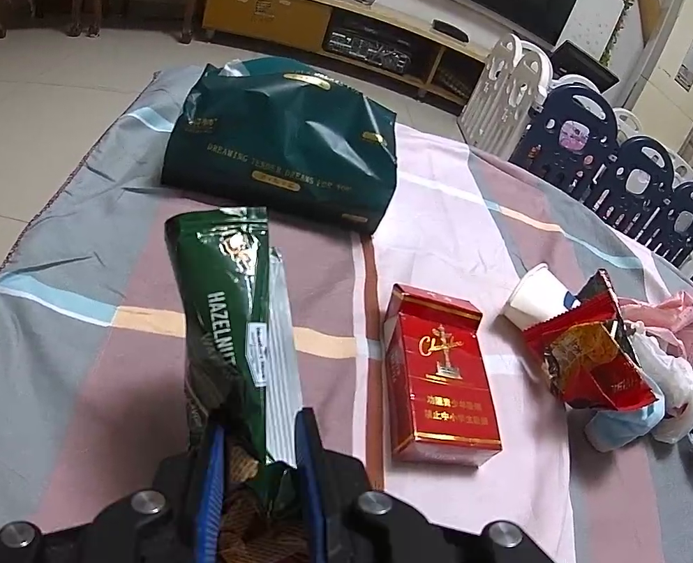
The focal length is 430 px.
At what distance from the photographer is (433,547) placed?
64 millimetres

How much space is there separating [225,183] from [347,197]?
0.082 meters

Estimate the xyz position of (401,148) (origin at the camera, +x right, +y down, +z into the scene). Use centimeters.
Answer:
(6.3, -14.1, 44.5)

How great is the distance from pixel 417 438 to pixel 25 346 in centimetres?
19.1

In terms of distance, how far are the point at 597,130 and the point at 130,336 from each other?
1.672m

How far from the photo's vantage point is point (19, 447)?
0.418 ft

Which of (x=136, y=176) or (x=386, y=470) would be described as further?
(x=136, y=176)

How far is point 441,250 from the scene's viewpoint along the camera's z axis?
13.28 inches

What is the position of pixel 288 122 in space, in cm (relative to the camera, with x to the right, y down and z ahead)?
(-3.4, -10.3, 26.4)

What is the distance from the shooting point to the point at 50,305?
0.585ft

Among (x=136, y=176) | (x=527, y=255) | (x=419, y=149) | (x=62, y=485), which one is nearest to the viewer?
(x=62, y=485)

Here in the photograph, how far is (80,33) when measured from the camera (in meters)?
1.714

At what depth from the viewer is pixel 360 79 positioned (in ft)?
6.887

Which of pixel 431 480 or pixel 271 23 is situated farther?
pixel 271 23

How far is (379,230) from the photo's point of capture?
12.83 inches

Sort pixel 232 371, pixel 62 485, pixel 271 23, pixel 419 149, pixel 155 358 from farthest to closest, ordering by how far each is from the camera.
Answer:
pixel 271 23
pixel 419 149
pixel 155 358
pixel 62 485
pixel 232 371

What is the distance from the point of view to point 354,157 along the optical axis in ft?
0.910

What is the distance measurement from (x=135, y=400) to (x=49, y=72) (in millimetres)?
1931

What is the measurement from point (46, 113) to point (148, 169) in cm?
137.0

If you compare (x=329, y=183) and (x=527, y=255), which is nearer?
(x=329, y=183)

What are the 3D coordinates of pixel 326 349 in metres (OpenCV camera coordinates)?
(-0.011, 0.037, 0.230)

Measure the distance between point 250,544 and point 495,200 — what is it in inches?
16.93

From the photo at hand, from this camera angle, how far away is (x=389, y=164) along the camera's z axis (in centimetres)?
27.7
